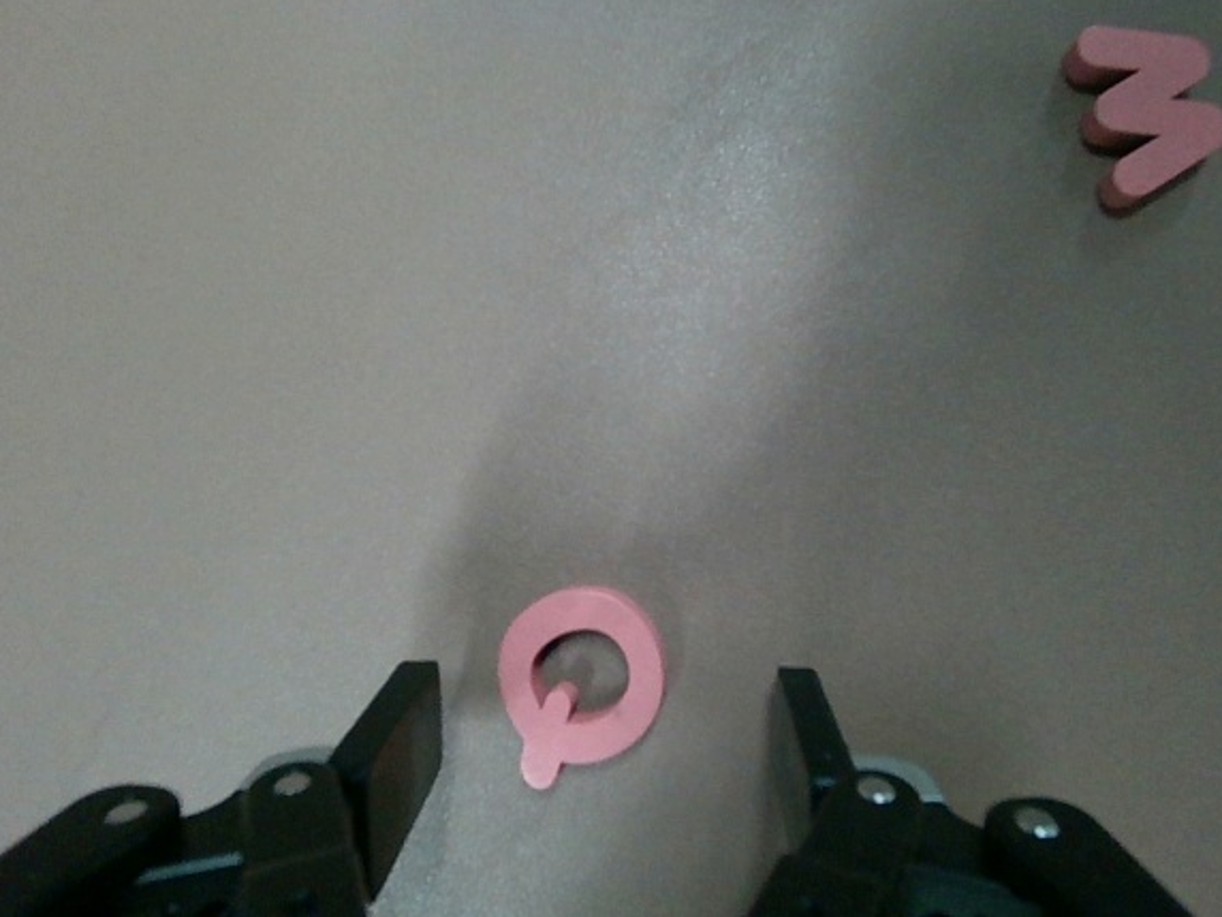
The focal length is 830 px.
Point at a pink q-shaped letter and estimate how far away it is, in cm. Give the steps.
Pixel: (558, 734)
Edge pixels: (561, 590), (605, 760)
Apparent size = sqrt((605 - 561)^2 + (760 - 590)^2) = 176 px
True size: about 3.3 cm
Depth = focal length * true size / apparent size = 830 * 3.3 / 176 = 15.6 cm
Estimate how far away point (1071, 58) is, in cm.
16.9
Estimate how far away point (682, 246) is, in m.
0.174
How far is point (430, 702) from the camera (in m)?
0.150
